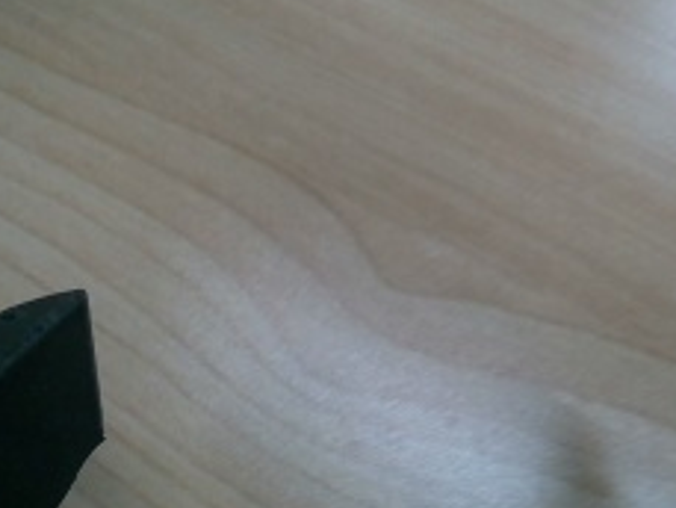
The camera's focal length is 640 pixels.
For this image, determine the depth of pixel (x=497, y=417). ~0.123 m.
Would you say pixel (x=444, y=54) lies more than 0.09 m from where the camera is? Yes.
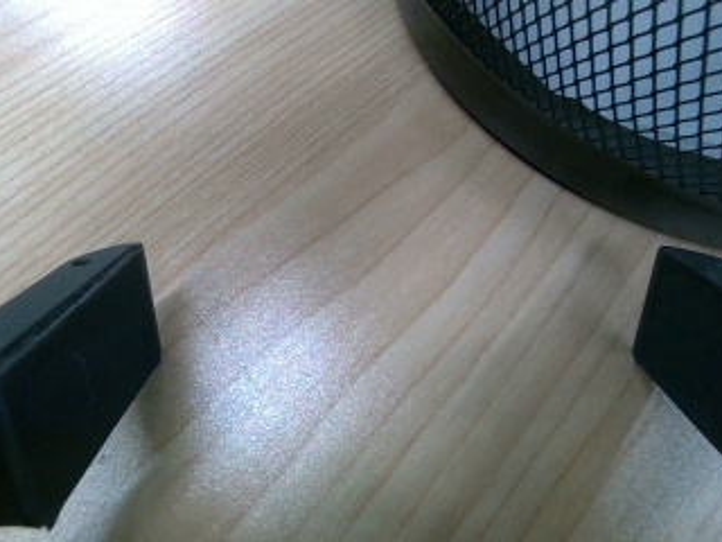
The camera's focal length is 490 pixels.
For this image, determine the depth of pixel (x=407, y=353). ~0.104 m.
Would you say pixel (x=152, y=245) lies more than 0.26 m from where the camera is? No.
